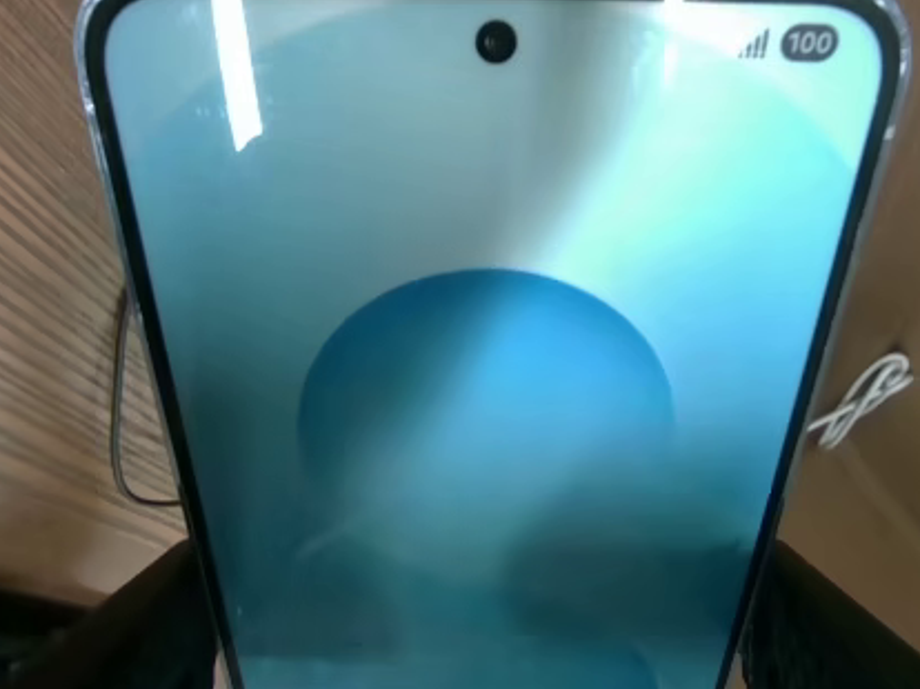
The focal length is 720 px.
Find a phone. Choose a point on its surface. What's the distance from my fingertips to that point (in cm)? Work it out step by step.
Where the fingertips would meet: pixel (480, 580), depth ≈ 9.5 cm
Phone: pixel (490, 181), depth ≈ 6.5 cm
Ahead = object depth - fingertip depth = 6.5 - 9.5 = -3.0 cm
Right of the fingertips ≈ 0.1 cm
Down from the fingertips ≈ -4.7 cm
Straight-line distance = √(ahead² + right² + down²) = √((-3.0)² + 0.1² + (-4.7)²) = 5.6 cm
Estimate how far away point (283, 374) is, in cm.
7.3
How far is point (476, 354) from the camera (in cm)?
7.2
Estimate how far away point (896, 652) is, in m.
0.065
